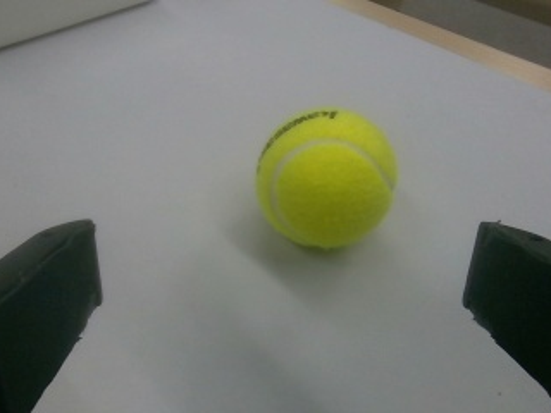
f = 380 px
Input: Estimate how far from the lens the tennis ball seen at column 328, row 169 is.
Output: about 15.6 centimetres
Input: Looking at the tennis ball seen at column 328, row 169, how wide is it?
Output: about 6.2 centimetres
